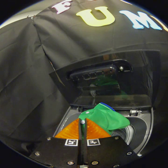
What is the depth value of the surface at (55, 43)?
approximately 57.8 centimetres
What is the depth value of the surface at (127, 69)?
approximately 15.5 centimetres
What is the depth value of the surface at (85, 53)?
approximately 62.5 centimetres
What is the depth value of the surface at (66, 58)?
approximately 65.5 centimetres
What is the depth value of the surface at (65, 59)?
approximately 66.0 centimetres
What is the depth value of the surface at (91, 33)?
approximately 51.4 centimetres
